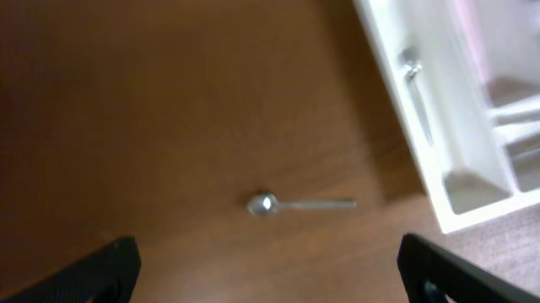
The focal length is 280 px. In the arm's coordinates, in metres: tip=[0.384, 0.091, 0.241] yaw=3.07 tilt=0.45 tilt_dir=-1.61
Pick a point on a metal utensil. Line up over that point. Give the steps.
Metal utensil: at (263, 205)
Spot straight below the gripper: (273, 178)
Gap right in the image ≈ -0.012 m
Gap up in the image ≈ -0.035 m
Image right, in the arm's axes = (cos(yaw), sin(yaw)) = (cos(3.07), sin(3.07)) = (-0.997, 0.072)
Image up, in the arm's axes = (-sin(yaw), cos(yaw)) = (-0.072, -0.997)
Move = gap right × image right + gap up × image up = -0.012 × (-0.997, 0.072) + (-0.035) × (-0.072, -0.997) = (0.014, 0.034) m
Target = tip + move = (0.384, 0.091) + (0.014, 0.034) = (0.398, 0.125) m
Length of the move = √(0.014² + 0.034²) = 0.037 m
Lined up to begin with (within 0.02 m)? 0.037 ≥ 0.02, so no
